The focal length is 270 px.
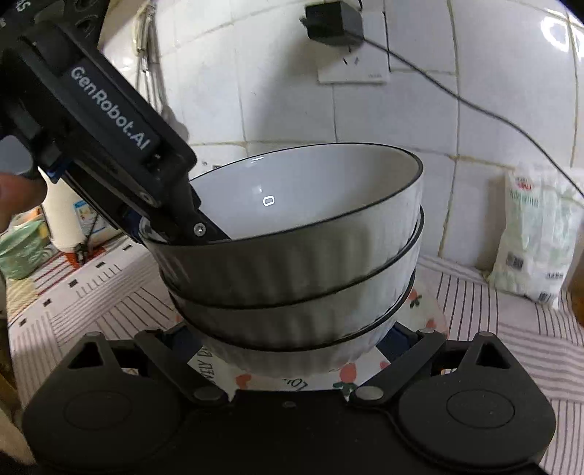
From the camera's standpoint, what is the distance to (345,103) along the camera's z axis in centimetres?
27.7

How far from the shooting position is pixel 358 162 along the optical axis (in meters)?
0.12

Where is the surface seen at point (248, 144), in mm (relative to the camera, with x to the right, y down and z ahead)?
(-60, -167, 384)

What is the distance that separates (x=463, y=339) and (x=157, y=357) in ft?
0.76

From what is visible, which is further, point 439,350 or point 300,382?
point 300,382

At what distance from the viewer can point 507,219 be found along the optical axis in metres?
0.21

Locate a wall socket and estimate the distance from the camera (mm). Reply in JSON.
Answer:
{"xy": [350, 66], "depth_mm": 243}

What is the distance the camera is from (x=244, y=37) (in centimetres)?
28.8

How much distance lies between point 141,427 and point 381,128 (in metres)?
0.32

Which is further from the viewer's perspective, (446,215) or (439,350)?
(446,215)

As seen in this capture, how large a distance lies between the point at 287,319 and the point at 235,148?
391 mm

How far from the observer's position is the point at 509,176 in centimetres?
19.3

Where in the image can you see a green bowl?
(22, 252)

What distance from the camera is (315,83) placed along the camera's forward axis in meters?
0.28

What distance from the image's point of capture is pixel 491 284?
0.788ft

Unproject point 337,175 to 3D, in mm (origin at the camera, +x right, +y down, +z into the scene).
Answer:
(24, -39, 127)

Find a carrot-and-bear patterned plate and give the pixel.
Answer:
[288, 380]

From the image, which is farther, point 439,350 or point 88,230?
point 88,230

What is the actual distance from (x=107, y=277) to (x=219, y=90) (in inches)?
12.93

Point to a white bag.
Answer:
(537, 234)

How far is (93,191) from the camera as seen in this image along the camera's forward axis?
114 millimetres
